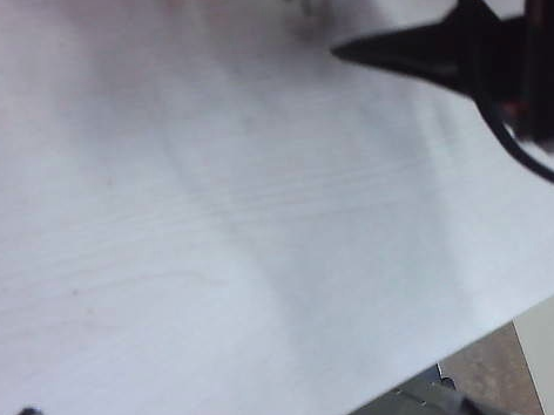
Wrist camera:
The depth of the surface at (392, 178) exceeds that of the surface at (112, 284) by 3.8cm.
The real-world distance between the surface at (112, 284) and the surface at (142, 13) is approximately 11.2cm.
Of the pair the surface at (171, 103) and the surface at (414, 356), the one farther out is the surface at (414, 356).
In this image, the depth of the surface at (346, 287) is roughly 25.1cm.
